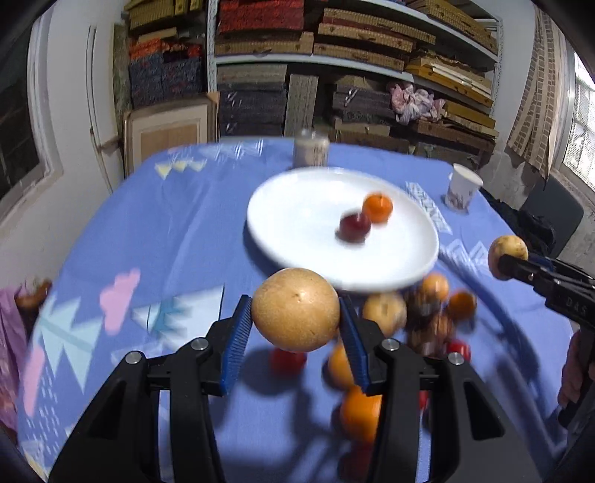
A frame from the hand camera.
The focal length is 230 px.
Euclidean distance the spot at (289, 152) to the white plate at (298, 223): 25 cm
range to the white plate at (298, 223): 31 cm
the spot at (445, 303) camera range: 22 cm
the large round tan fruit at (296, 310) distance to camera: 10 cm
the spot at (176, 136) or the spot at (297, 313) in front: the spot at (297, 313)
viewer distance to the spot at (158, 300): 21 cm
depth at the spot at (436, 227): 33 cm
